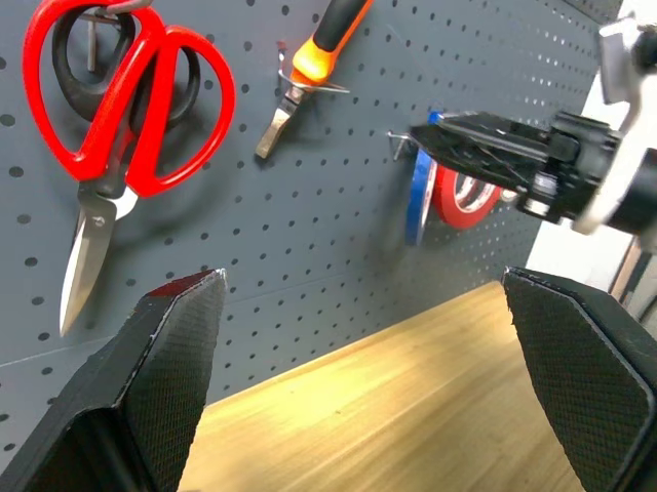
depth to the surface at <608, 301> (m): 0.076
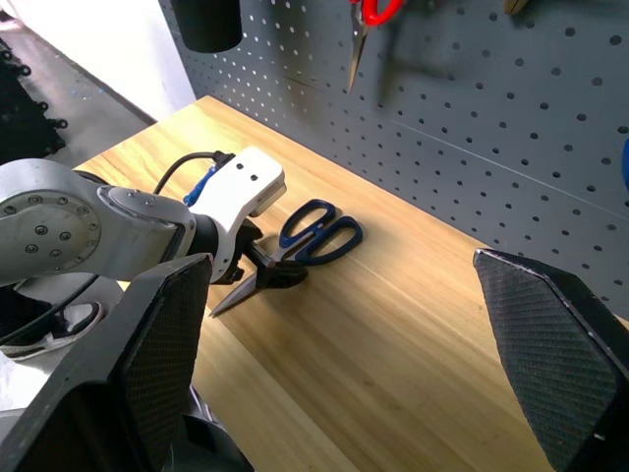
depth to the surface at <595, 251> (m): 0.325
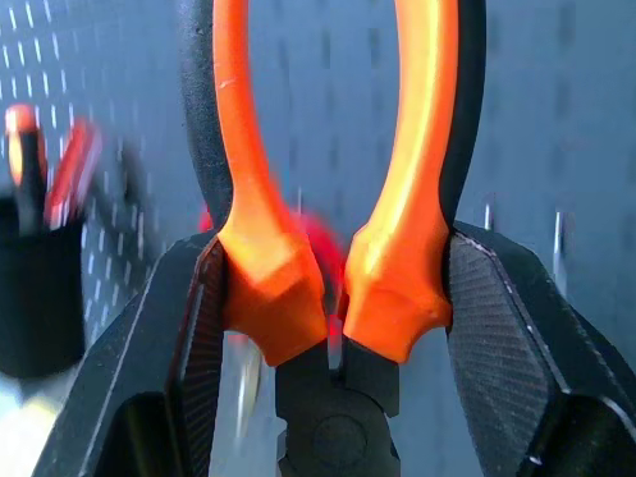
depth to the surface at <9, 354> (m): 0.340
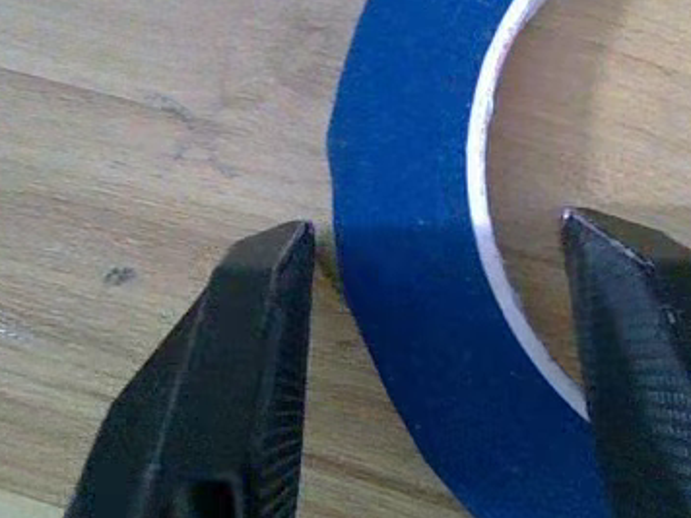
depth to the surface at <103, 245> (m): 0.118
